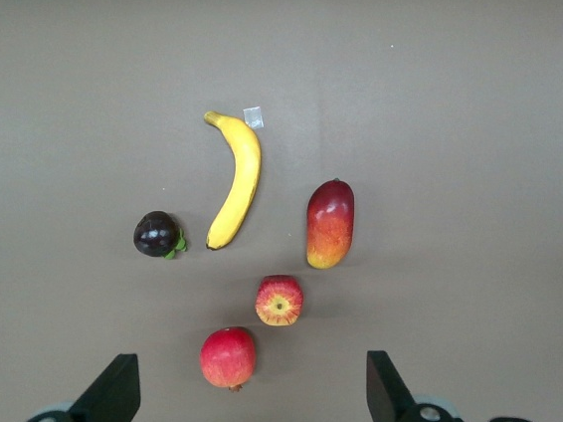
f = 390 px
What's the depth of pixel (356, 328) in this frame (centimeters)? No need to be exact.
Answer:
57 cm
I want to know how far pixel (157, 229) is from the camera. In centimeters, please. No need to be exact.
Answer:
51 cm
What distance is pixel (75, 285) from the camera at (centimeters)? No need to be exact.
Answer:
57 cm
Estimate the distance from the camera to pixel (351, 395). In centimeters, please. No need to be exact.
Answer:
58 cm
depth from camera for pixel (229, 58)
In centimeters, please. No need to be exact.
Answer:
54 cm
What distance is there between pixel (229, 58) and pixel (356, 328) (centimeters)? No need to be exact.
Answer:
43 cm
For this image, determine the depth of pixel (423, 398). In centimeters, please. No need to be exact.
Answer:
55 cm
How far is pixel (48, 346) to pixel (351, 395) (centimeters)? No need to be exact.
Answer:
47 cm
